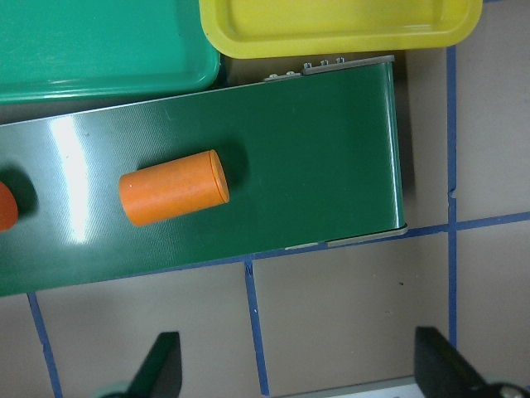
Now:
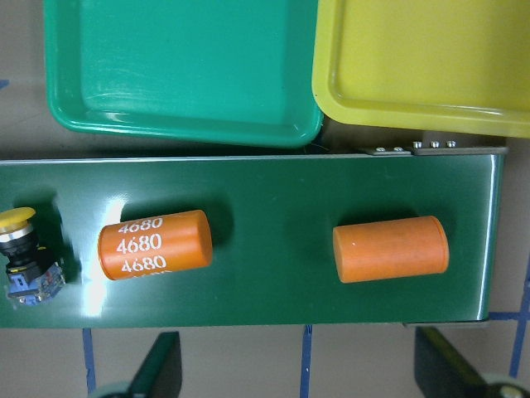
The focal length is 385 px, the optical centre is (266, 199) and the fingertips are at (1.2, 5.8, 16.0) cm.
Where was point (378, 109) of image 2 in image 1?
[272, 40]
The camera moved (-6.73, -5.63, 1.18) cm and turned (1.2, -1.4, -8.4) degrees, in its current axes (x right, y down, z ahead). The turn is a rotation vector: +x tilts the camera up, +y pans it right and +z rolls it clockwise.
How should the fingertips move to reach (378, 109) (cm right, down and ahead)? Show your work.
Same point in image 1: (272, 40)
Lens distortion: small
With the camera's turn undone = (272, 40) rotated by (-1.2, 1.4, 8.4) degrees = (304, 52)
Shift in x = 304 - 378 = -74 px
Pixels from centre = 304 - 266 = 38 px
Depth = (focal length · move right - pixels from centre · move ahead) / shift = (385 · (-6.73) - 38 · 1.18) / (-74) = (-2591.05 - 44.84) / (-74) = -2635.89 / (-74) = 35.6 cm
Right of the camera = (x - centre x) · depth / focal length = (378 - 266) · 35.6 / 385 = 10.4 cm
Down from the camera = (y - centre y) · depth / focal length = (109 - 199) · 35.6 / 385 = -8.3 cm
Offset = (right, down, depth) - fingertips = (10.4, -8.3, 35.6) - (1.2, 5.8, 16.0) = (9.2, -14.1, 19.6) cm
Between the fingers? no
